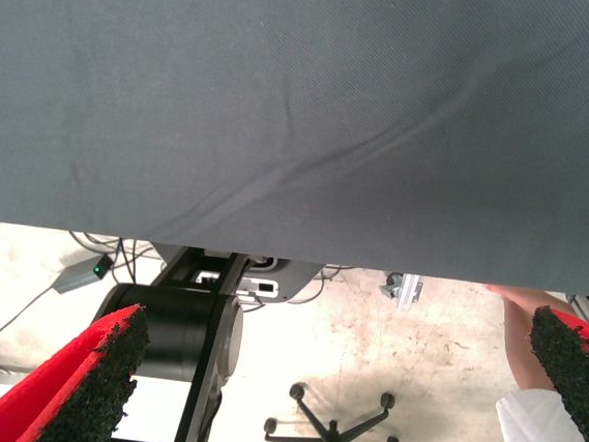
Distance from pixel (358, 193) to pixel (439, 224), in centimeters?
4.9 cm

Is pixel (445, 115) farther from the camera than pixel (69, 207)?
No

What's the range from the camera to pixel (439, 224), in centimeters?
21.7 cm

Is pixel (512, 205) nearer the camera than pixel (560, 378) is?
No

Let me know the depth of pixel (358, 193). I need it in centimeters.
21.2 cm

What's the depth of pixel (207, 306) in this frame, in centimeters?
49.2 cm

